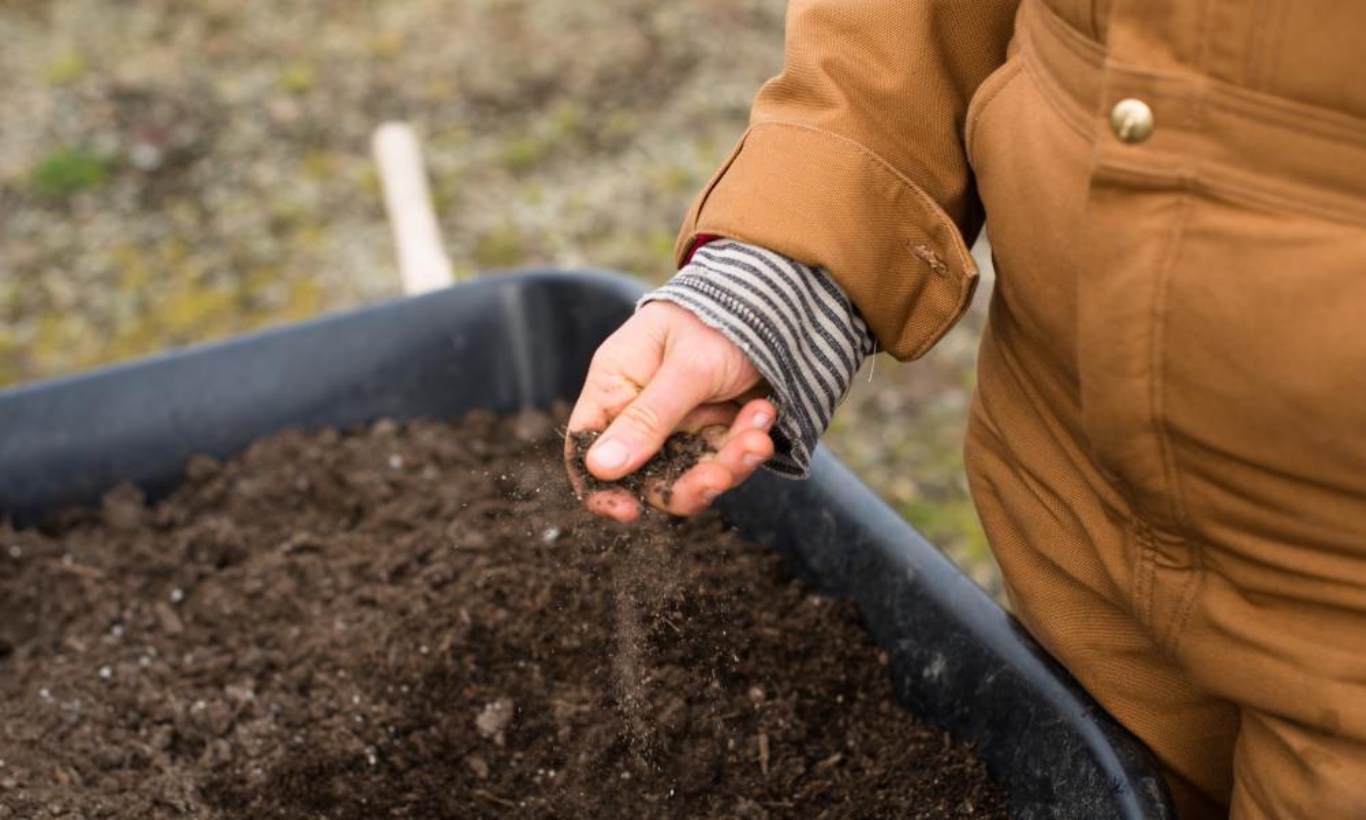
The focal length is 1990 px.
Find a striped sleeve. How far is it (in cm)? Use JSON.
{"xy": [780, 335], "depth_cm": 94.8}
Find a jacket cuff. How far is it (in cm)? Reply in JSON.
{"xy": [842, 228], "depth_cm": 95.8}
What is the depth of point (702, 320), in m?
0.941
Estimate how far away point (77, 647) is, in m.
1.224
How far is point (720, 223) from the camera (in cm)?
96.7
